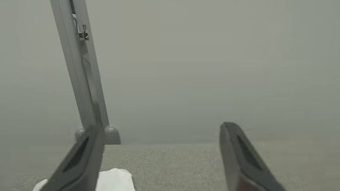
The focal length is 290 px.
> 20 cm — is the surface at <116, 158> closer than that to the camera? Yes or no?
No.
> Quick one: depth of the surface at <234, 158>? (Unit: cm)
Approximately 9.2 cm.
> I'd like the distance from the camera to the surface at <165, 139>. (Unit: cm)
Roughly 72.9 cm from the viewpoint.
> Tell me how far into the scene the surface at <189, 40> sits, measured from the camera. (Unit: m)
It's 0.616 m away.
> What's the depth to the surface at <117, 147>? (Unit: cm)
About 43.0 cm from the camera.
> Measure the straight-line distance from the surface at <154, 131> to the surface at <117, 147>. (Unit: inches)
~11.8 in
